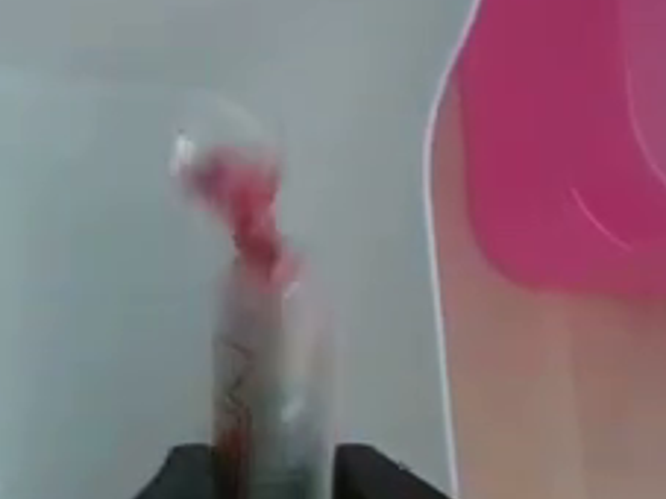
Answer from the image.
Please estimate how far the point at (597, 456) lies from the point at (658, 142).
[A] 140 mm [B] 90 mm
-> B
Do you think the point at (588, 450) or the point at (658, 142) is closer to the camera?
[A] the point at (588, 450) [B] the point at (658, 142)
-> A
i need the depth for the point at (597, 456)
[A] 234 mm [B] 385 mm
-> A
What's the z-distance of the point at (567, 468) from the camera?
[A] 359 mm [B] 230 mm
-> B
